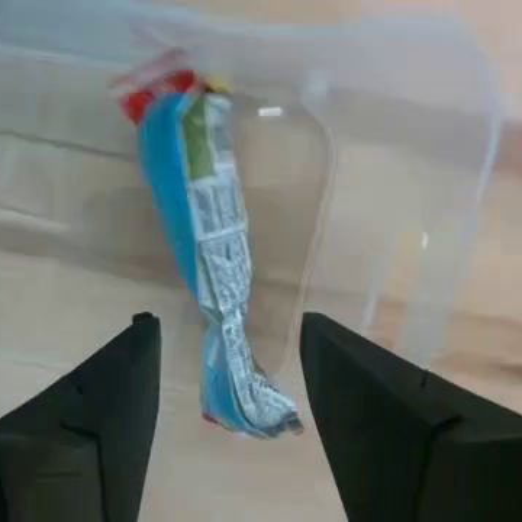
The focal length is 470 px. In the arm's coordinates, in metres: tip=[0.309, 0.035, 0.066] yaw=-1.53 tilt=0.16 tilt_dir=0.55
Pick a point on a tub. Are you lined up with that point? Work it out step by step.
Tub: pixel (418, 274)
Going straight down, the gripper lands at: (240, 292)
Gap right in the image ≈ 0.071 m
Gap up in the image ≈ -0.004 m
Image right, in the arm's axes = (cos(yaw), sin(yaw)) = (cos(-1.53), sin(-1.53)) = (0.041, -0.999)
Image up, in the arm's axes = (-sin(yaw), cos(yaw)) = (0.999, 0.041)
Move = gap right × image right + gap up × image up = 0.071 × (0.041, -0.999) + (-0.004) × (0.999, 0.041) = (-0.001, -0.071) m
New position = tip + move = (0.309, 0.035) + (-0.001, -0.071) = (0.308, -0.036) m
Distance to move = √((-0.001)² + (-0.071)²) = 0.071 m
Lined up (within 0.02 m)? 0.071 ≥ 0.02, so no
